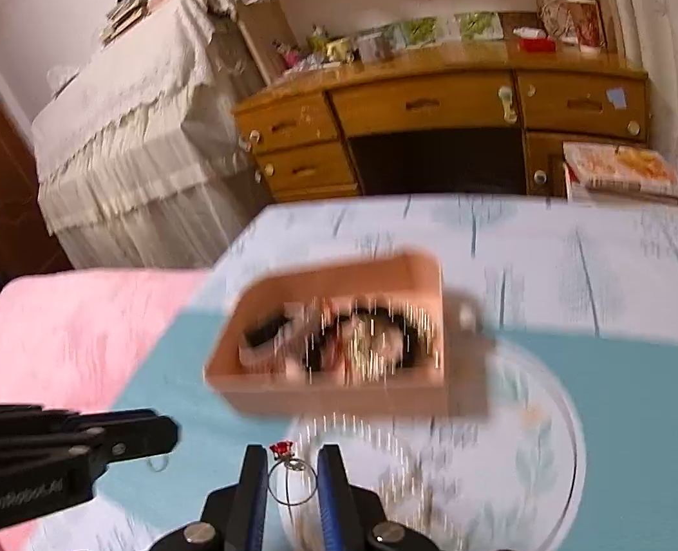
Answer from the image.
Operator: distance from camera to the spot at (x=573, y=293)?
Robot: 289 millimeters.
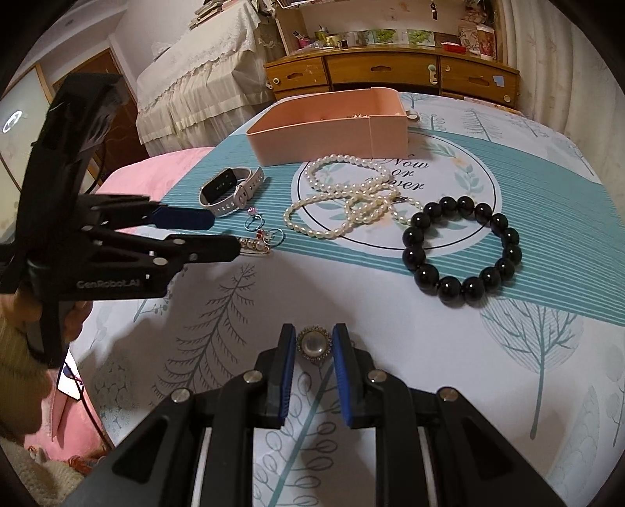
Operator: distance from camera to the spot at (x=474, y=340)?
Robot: 107 millimeters.
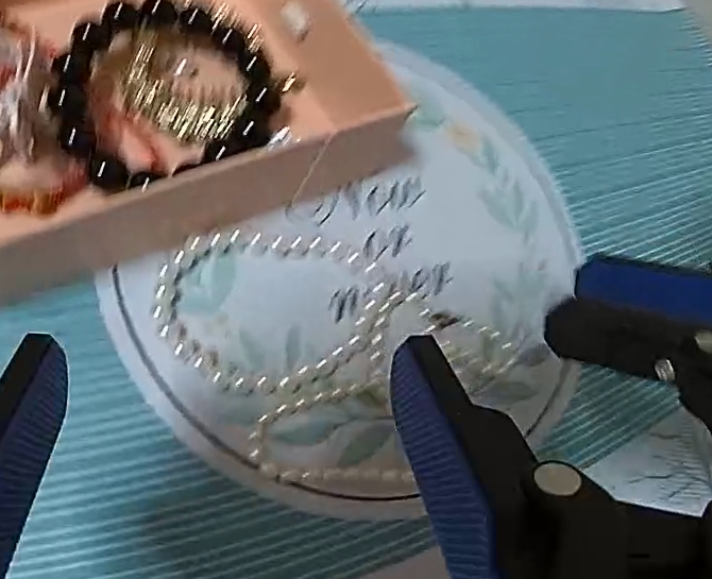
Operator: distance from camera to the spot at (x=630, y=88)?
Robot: 351 millimeters.
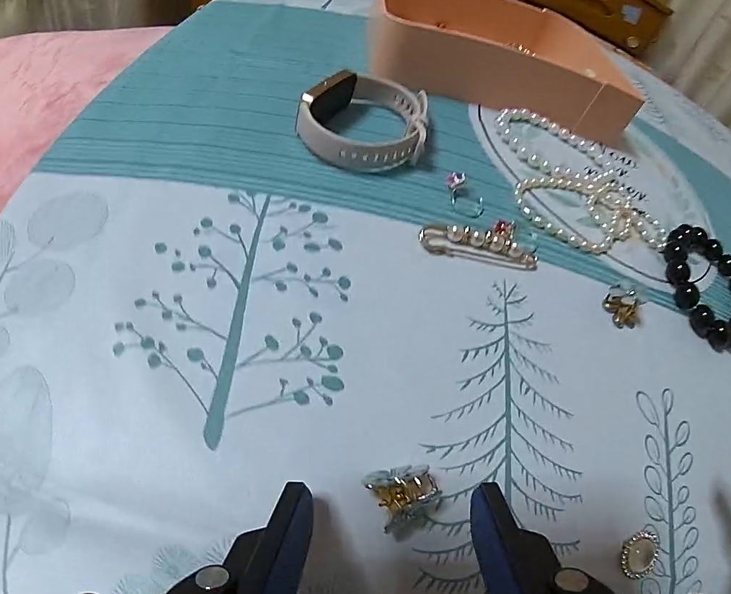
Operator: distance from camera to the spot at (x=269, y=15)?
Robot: 292 millimeters.
